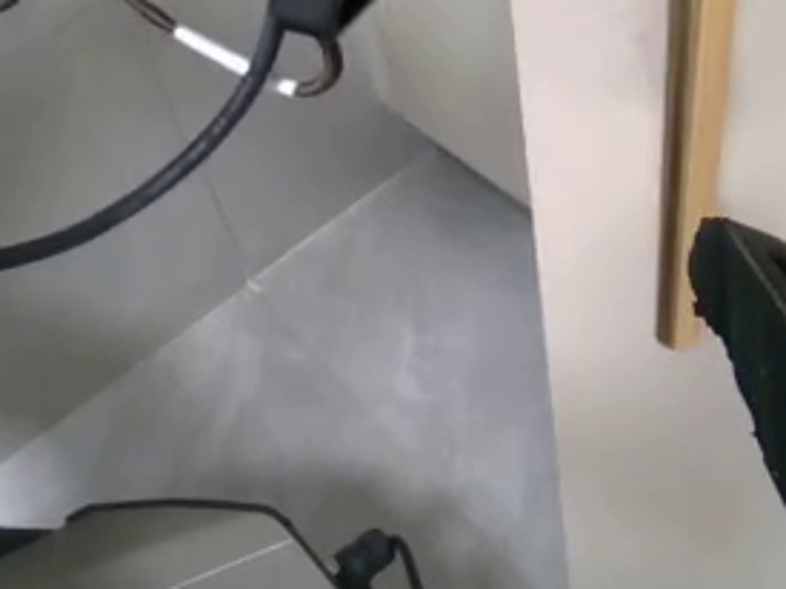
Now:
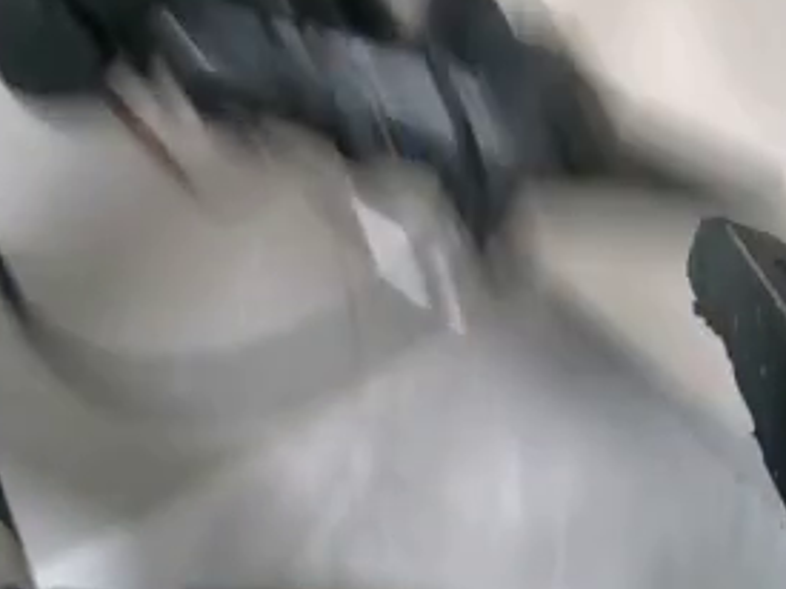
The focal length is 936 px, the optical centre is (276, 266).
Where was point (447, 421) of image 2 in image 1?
[342, 288]
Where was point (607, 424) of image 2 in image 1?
[508, 268]
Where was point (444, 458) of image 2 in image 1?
[342, 329]
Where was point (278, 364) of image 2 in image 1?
[154, 253]
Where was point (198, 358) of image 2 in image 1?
[60, 260]
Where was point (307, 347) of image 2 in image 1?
[183, 230]
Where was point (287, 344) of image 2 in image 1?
[159, 230]
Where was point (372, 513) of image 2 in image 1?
[272, 396]
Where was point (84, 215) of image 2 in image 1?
out of view
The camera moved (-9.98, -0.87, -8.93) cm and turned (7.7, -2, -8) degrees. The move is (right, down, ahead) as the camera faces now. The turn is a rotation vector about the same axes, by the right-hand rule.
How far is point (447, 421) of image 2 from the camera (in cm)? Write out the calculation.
Match in image 1: (342, 288)
Lens distortion: small
With the camera's turn undone = (342, 288) rotated by (-7.7, 2, 8) degrees = (363, 426)
Disparity in x = 363 − 447 = -84 px
Pixels from centre = 363 − 276 = 87 px
Depth = (focal length × move right − pixels from centre × move ahead) ÷ disparity = (936 × (-9.98) − 87 × (-8.93)) ÷ (-84) = (-9341.28 − (-776.91)) ÷ (-84) = -8564.37 ÷ (-84) = 102.0 cm
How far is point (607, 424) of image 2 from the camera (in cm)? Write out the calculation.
Match in image 1: (508, 268)
Lens distortion: small
With the camera's turn undone = (508, 268) rotated by (-7.7, 2, 8) degrees = (534, 430)
Disparity in x = 534 − 607 = -73 px
Pixels from centre = 534 − 276 = 258 px
Depth = (focal length × move right − pixels from centre × move ahead) ÷ disparity = (936 × (-9.98) − 258 × (-8.93)) ÷ (-73) = (-9341.28 − (-2303.94)) ÷ (-73) = -7037.34 ÷ (-73) = 96.4 cm
